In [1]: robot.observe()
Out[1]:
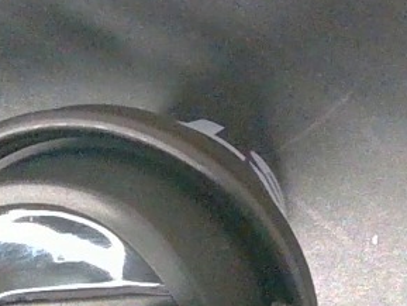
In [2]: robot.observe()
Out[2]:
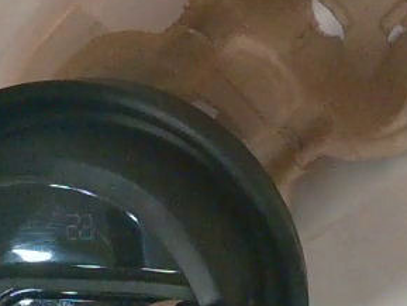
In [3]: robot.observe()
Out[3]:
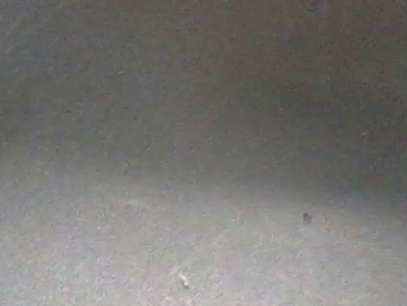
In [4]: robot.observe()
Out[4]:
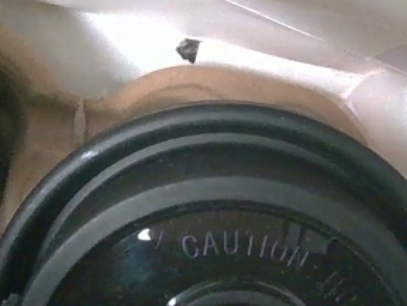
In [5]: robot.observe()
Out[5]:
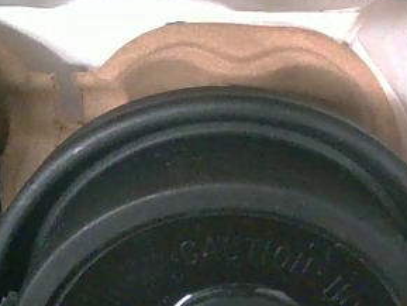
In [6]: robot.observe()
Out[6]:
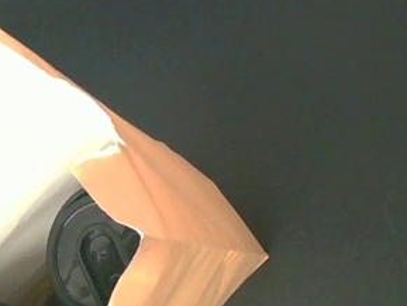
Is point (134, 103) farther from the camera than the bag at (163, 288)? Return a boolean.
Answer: True
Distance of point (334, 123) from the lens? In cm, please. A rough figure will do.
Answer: 43 centimetres
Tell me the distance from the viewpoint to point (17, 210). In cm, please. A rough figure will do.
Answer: 32 centimetres
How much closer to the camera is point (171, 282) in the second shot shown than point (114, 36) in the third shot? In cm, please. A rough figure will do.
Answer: 9 centimetres
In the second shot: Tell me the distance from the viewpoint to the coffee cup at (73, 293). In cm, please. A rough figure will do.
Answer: 10 centimetres
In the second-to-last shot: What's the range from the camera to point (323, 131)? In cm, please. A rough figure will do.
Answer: 10 centimetres
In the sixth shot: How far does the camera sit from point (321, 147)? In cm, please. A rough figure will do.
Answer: 42 centimetres
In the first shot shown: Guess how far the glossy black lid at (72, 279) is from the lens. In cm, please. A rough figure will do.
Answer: 10 centimetres
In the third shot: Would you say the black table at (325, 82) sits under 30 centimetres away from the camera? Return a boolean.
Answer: True
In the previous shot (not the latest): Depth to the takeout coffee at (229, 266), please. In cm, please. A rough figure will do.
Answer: 8 centimetres
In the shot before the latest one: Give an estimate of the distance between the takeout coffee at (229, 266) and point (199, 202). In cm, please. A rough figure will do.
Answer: 1 centimetre
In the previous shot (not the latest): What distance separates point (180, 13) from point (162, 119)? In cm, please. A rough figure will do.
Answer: 9 centimetres
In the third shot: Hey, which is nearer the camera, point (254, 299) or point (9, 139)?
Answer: Point (254, 299)
